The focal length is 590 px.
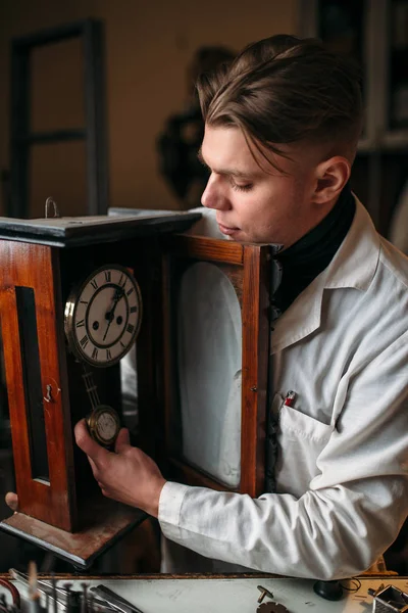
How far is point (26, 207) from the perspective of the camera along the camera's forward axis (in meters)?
2.40

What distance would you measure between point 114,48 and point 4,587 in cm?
320

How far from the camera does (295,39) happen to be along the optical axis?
899mm

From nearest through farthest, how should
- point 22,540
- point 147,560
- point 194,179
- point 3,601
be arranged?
point 3,601
point 22,540
point 147,560
point 194,179

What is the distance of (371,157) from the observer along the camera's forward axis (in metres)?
3.16

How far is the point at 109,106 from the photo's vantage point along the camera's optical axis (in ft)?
11.6

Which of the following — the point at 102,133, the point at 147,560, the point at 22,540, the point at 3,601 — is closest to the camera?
the point at 3,601

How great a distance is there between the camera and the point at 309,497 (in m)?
0.91

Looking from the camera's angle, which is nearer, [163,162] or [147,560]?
[147,560]

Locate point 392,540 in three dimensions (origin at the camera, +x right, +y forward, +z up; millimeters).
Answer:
(292, 921, -364)

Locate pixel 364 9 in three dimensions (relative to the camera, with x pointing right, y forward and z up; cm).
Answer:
(81, 300, 150)

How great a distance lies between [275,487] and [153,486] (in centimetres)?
21

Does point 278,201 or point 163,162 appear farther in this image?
point 163,162

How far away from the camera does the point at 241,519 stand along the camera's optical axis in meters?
0.90

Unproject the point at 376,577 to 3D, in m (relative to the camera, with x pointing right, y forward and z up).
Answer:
(0.29, 1.00, -0.45)

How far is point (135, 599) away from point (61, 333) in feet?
1.40

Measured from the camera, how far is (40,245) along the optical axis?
864mm

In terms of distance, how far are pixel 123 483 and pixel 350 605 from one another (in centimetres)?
40

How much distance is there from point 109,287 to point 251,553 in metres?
0.47

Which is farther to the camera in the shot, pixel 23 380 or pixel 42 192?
pixel 42 192

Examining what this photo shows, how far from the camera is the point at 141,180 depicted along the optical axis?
11.7 ft

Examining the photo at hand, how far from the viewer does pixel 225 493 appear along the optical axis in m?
0.94

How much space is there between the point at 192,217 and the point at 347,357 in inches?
15.0
